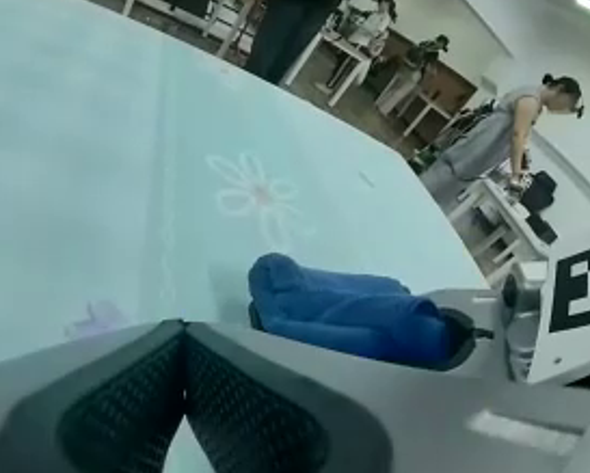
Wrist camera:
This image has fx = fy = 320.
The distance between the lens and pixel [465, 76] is 5056 mm.
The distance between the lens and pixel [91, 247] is 203 mm.
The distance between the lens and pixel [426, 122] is 5760 mm.
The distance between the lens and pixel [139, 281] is 216 mm.
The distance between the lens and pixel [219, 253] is 284 mm.
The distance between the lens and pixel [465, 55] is 4906 mm.
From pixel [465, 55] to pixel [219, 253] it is 6179 mm.
